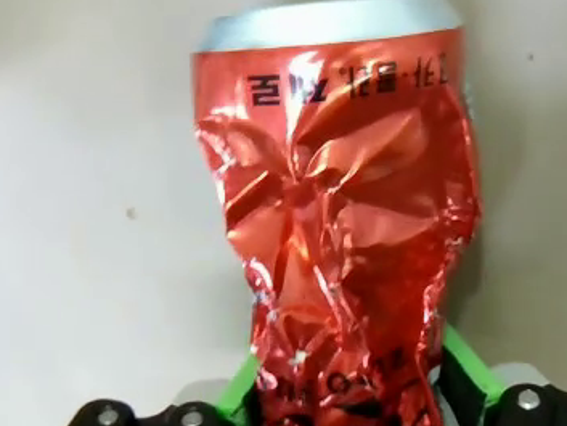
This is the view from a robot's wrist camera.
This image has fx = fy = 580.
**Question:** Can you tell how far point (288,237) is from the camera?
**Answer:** 107 mm

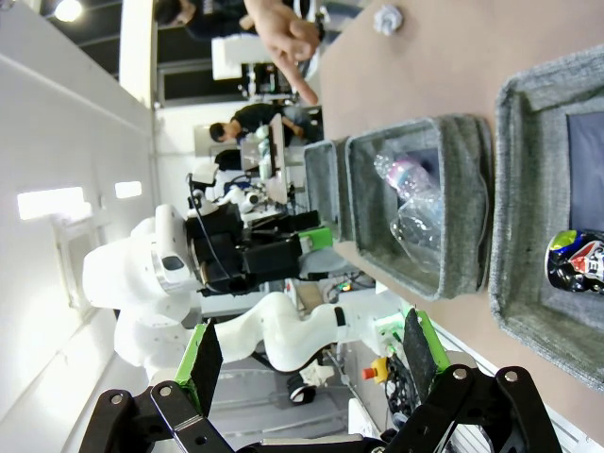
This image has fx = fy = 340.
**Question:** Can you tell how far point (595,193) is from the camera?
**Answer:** 214 mm

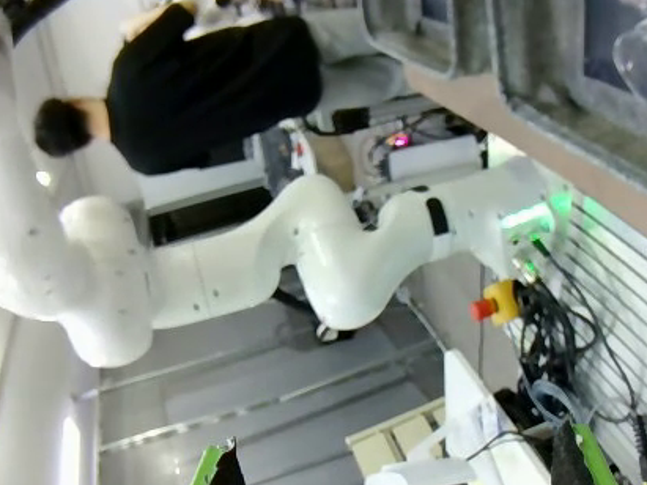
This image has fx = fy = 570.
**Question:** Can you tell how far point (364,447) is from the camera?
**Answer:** 2803 mm

